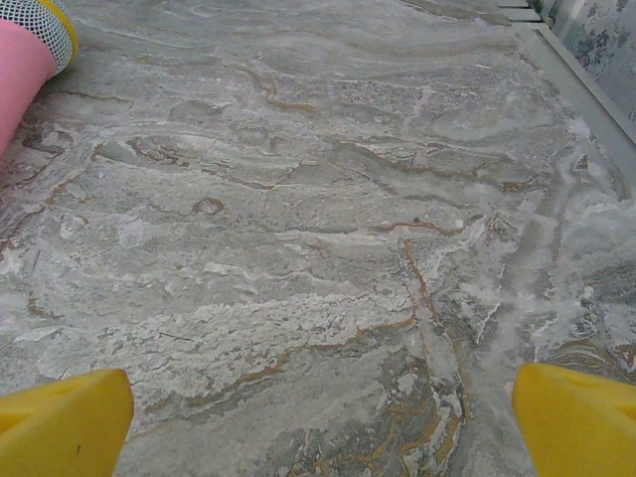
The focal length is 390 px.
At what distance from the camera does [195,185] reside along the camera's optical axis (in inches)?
7.84

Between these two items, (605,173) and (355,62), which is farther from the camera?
(355,62)

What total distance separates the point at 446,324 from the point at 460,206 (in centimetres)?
6.9

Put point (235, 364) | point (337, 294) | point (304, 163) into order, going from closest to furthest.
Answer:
point (235, 364), point (337, 294), point (304, 163)

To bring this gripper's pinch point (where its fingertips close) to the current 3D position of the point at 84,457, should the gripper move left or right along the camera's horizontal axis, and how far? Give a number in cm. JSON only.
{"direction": "left", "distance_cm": 4.8}

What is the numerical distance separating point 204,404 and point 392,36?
0.292 metres

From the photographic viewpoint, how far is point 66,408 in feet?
0.236

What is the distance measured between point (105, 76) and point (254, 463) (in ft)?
0.812

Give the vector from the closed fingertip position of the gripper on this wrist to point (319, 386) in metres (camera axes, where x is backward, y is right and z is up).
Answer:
(-0.050, -0.001, -0.019)

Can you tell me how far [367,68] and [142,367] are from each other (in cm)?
23.6

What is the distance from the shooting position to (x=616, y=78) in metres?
0.349

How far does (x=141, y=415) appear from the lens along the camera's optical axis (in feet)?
0.440

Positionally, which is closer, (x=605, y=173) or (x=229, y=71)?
(x=605, y=173)

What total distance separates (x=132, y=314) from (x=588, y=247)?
0.699ft

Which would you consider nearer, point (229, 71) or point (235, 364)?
point (235, 364)

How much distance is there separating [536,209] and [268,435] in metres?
0.171

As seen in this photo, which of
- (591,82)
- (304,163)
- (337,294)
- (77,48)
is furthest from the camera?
(591,82)

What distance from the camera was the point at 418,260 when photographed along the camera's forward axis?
0.179 metres

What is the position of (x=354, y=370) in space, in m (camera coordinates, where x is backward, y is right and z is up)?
(-0.148, 0.013, -0.050)

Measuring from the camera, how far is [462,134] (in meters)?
0.237

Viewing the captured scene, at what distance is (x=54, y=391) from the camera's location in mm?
79

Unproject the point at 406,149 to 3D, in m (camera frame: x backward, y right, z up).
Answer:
(-0.225, 0.051, 0.052)

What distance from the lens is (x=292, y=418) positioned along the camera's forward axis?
0.137 meters

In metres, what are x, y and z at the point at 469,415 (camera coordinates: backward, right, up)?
(-0.141, 0.055, -0.065)

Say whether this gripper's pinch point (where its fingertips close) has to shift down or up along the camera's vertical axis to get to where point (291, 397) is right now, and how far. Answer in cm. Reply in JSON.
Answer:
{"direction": "down", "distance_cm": 2.2}

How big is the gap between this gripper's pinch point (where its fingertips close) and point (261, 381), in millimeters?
58

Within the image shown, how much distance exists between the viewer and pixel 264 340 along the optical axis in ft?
0.502
